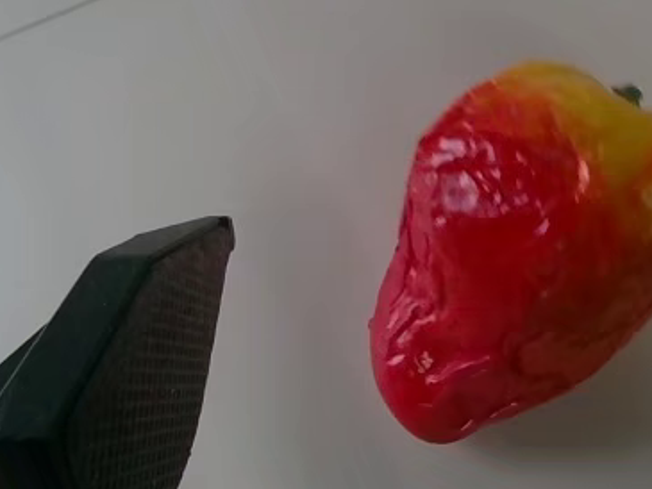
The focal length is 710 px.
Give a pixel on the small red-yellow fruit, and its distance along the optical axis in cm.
(543,248), 10 centimeters
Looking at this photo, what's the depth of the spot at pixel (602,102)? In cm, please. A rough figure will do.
10 centimeters
